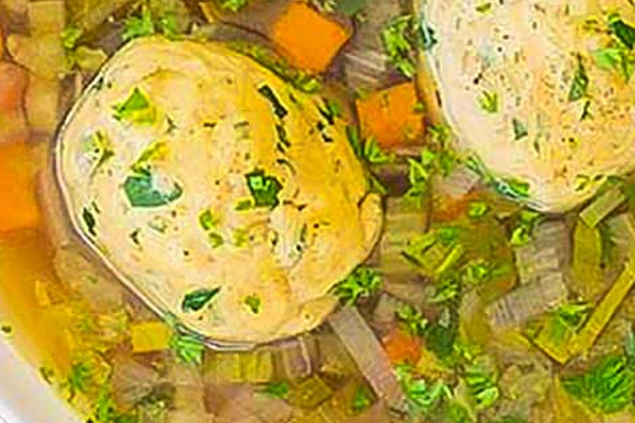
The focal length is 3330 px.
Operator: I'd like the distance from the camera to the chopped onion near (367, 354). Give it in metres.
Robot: 0.510 m
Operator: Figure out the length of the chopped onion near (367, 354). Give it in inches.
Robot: 0.7 in
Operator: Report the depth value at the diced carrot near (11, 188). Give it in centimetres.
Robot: 51.2 cm
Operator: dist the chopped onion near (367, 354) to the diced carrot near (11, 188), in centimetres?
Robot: 6.0 cm
